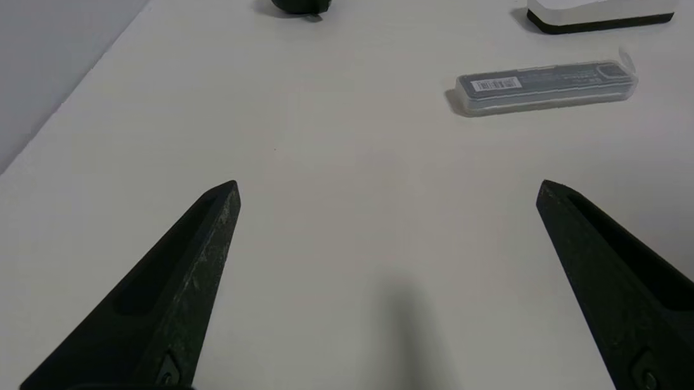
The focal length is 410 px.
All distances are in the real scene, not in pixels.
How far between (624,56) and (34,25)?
0.485m

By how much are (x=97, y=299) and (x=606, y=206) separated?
0.281 meters

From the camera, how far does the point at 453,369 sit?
6.83 inches

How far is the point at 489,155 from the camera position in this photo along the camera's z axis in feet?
0.863

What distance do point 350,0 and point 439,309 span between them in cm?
38.1

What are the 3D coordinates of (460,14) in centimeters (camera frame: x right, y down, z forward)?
(11.5, -18.3, 41.2)

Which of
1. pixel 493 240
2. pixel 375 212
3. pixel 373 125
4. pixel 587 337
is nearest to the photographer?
pixel 587 337

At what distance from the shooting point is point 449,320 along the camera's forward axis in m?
0.189

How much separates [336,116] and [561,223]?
0.221 metres

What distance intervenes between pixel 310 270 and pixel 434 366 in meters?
0.077

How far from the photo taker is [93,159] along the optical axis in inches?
11.64

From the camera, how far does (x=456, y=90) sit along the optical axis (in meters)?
0.316

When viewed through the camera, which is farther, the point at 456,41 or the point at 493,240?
the point at 456,41

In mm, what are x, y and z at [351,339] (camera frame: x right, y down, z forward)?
(2, 66, 187)

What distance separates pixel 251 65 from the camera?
37.4 centimetres

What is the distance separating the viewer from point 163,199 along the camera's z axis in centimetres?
26.1

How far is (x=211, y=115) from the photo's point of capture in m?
0.323

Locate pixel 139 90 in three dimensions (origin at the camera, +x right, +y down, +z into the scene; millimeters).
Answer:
(-182, -92, 360)

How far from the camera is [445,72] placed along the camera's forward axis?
337 millimetres

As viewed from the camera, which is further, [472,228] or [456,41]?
[456,41]

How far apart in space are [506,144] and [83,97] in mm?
354

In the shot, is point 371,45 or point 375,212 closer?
point 375,212

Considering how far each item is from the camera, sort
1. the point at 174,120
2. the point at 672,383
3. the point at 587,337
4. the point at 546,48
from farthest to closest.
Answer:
the point at 546,48 > the point at 174,120 > the point at 587,337 > the point at 672,383
